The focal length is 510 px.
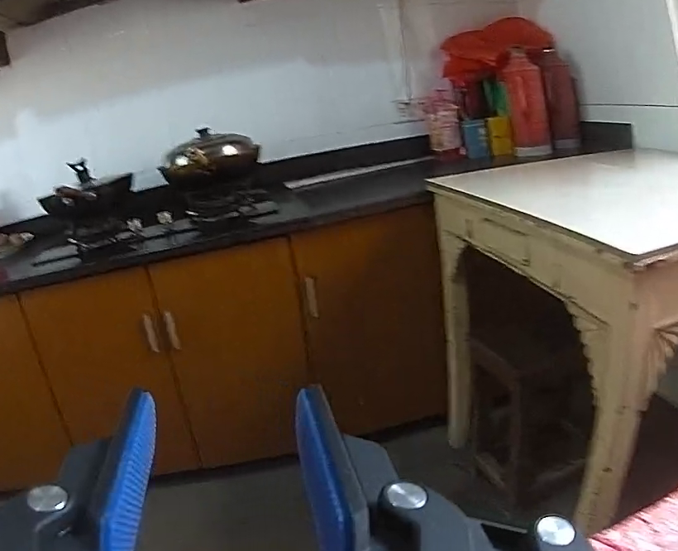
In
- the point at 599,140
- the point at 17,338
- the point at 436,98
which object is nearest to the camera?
the point at 17,338

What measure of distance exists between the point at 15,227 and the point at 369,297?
1.31m

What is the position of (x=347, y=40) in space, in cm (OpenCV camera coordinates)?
(6.3, -85.2, 173.1)

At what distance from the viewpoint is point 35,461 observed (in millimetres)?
1305

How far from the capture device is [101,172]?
165.0cm

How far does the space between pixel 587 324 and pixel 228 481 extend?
1.15 metres

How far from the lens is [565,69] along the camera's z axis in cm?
157.4

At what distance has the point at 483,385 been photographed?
1283 mm

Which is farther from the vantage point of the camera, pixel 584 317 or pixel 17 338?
pixel 17 338

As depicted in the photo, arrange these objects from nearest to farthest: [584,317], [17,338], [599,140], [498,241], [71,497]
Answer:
[71,497]
[584,317]
[498,241]
[17,338]
[599,140]

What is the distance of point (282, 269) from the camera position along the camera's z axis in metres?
1.31

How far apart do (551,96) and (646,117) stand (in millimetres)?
350

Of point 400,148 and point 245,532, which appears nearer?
point 245,532

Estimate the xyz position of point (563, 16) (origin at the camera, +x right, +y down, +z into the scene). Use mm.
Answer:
(882, -930, 1580)

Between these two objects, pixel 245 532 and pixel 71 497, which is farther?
pixel 245 532

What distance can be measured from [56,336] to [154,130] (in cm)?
82.5

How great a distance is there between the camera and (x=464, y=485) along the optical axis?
131.3 centimetres

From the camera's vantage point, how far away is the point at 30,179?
1.59 m

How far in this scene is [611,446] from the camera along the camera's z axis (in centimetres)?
67.2

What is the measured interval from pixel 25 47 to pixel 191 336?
125.4 centimetres

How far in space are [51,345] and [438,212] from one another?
110.3 cm

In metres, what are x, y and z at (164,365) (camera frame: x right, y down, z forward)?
(-0.467, 0.246, 1.309)

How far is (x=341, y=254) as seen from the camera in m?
1.33
